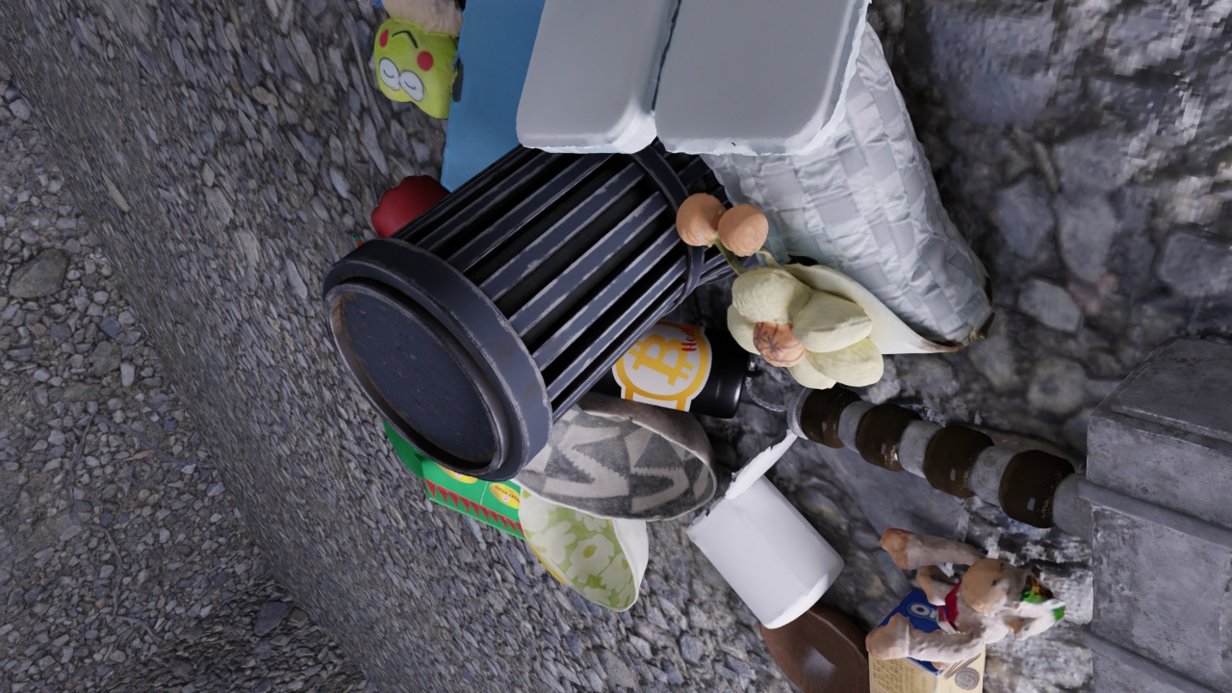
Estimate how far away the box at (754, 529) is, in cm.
62.7
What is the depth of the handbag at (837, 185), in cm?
43.6
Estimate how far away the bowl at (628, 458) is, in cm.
70.6
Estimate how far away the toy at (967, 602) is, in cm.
53.0
